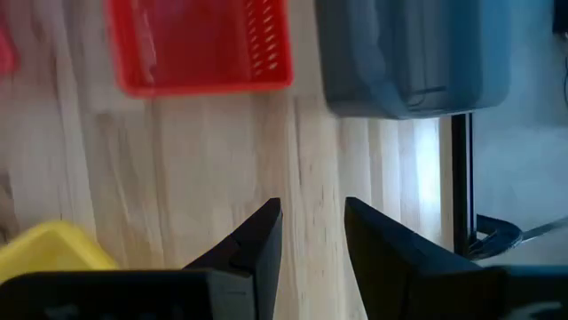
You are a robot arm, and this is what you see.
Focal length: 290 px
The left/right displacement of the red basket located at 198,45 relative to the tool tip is 0.087 meters left.
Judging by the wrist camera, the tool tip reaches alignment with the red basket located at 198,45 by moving up.
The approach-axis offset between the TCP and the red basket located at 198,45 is 0.164 meters.
